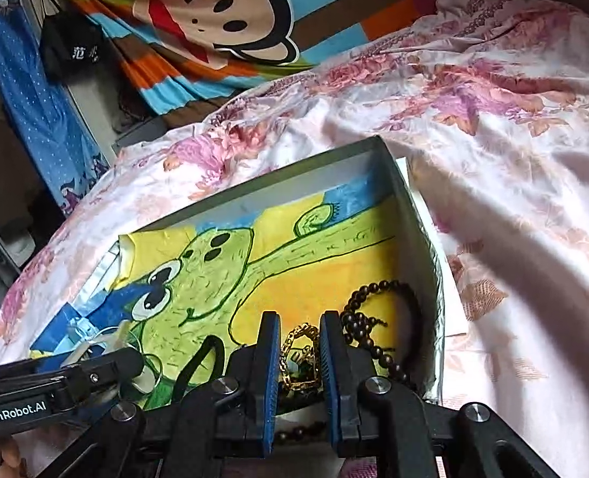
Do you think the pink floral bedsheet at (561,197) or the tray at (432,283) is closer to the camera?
tray

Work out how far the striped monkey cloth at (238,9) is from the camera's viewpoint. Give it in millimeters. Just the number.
1194

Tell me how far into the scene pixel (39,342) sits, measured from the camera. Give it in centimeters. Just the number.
25.5

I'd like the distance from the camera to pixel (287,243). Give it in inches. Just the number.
10.5

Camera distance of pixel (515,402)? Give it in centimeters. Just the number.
9.6

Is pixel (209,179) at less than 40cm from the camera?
No

